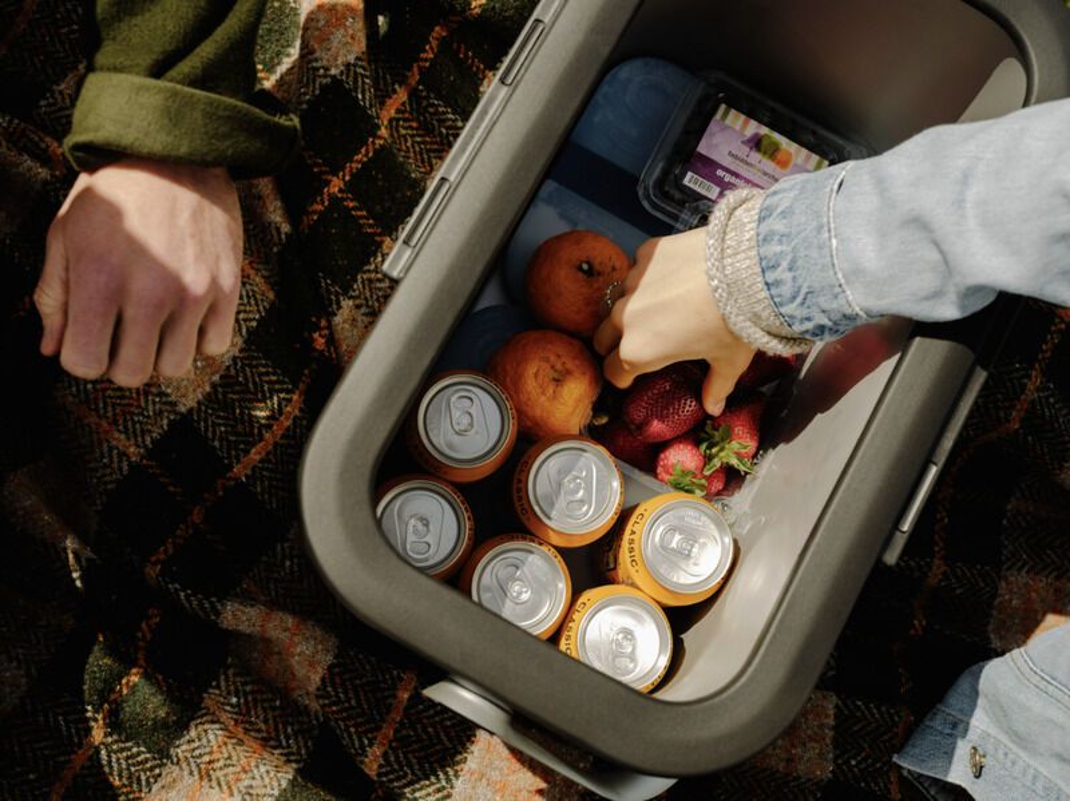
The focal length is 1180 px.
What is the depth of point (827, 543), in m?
0.633
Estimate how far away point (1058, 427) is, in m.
0.957
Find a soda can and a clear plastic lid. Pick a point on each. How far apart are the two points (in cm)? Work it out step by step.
Soda can: pixel (672, 550), depth: about 72.0 cm
Clear plastic lid: pixel (730, 150), depth: about 84.5 cm
Offset across the image: about 27.5 cm
Depth offset = 84.5 - 72.0 = 12.5 cm
Straight-line distance = sqrt(offset across the image^2 + depth offset^2) = sqrt(27.5^2 + 12.5^2) = 30.2 cm
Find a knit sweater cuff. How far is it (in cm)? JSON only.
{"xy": [745, 276], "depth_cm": 65.3}
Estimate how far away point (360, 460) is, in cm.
60.5
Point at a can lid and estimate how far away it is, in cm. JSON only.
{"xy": [520, 585], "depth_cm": 70.8}
